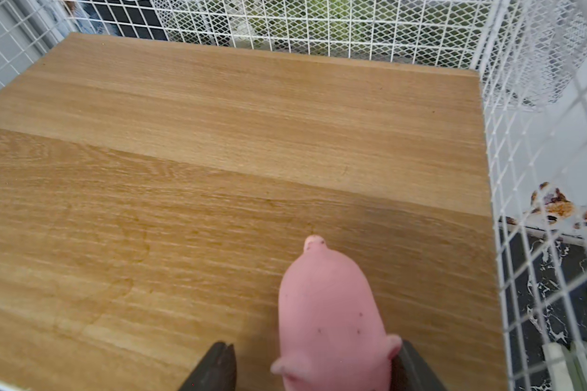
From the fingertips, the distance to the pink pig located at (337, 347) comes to 2.2 cm.
